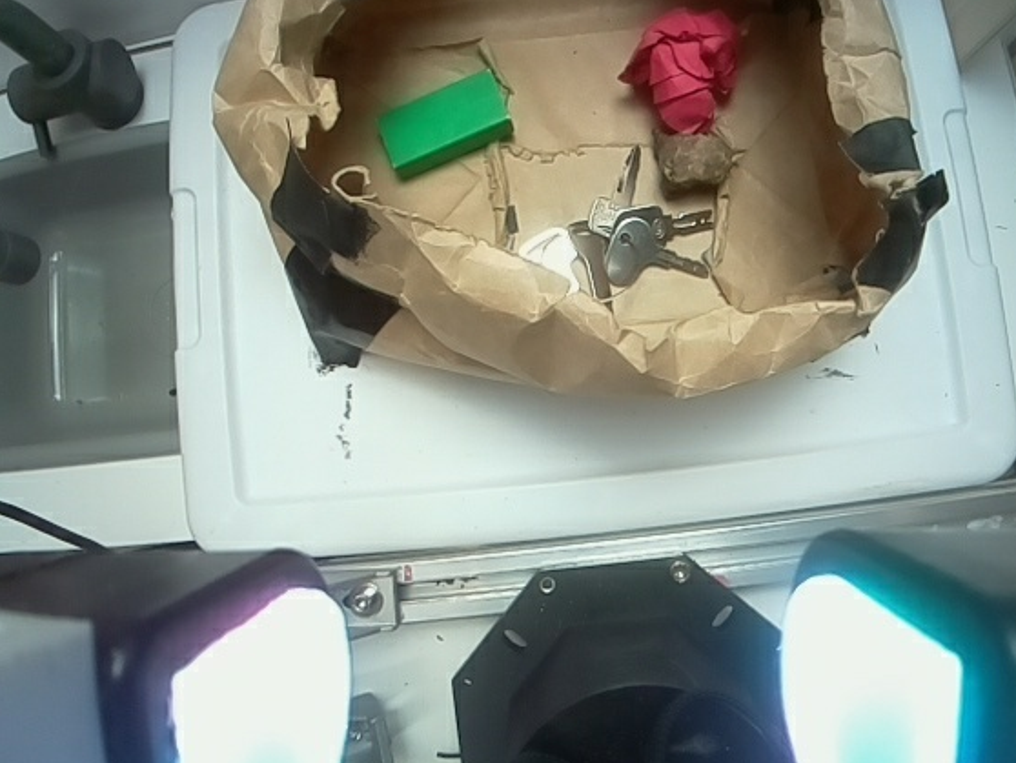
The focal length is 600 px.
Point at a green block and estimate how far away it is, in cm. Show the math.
Location: (443, 124)
Endpoints: (387, 149), (502, 100)
Size in the image = sqrt((502 - 387)^2 + (149 - 100)^2) = 125 px
True size: about 6.1 cm
Depth = focal length * true size / size in the image = 600 * 6.1 / 125 = 29.3 cm
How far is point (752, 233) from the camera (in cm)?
29.5
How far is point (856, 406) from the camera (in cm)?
28.8
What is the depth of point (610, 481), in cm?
28.5
